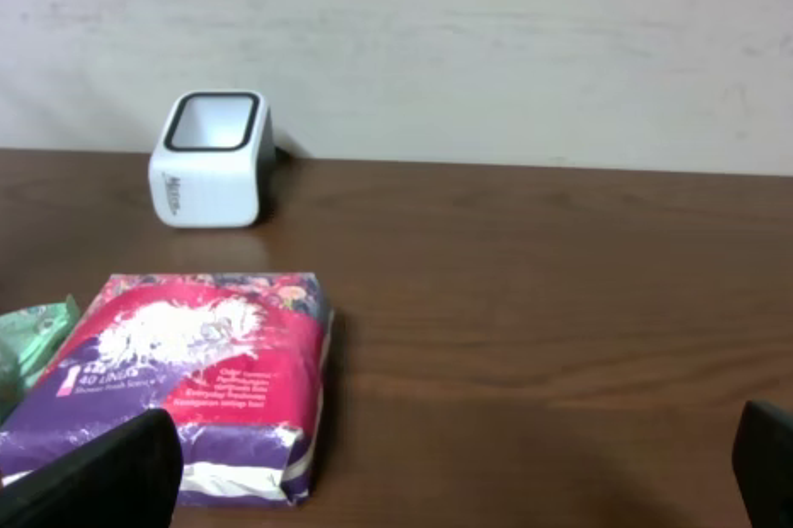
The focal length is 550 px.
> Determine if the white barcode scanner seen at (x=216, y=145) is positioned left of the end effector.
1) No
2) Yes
2
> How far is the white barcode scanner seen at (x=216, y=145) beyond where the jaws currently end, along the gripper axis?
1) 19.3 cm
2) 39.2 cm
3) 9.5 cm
2
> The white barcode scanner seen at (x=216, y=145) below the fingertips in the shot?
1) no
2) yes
1
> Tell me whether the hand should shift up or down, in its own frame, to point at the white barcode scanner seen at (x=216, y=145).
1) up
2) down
2
